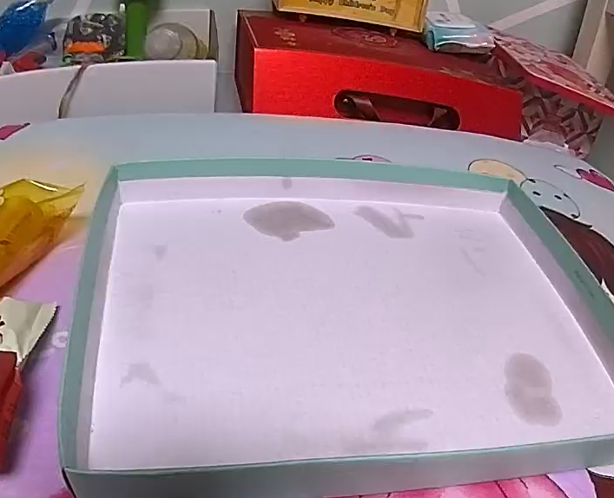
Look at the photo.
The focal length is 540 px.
Measured from the camera, pixel 450,147 is 49.8 centimeters away.
The 3D distance between pixel 246,425 and pixel 349,330 comes to 8.0 centimeters.
Pixel 168,216 has a depth from the camera of 33.6 centimeters.
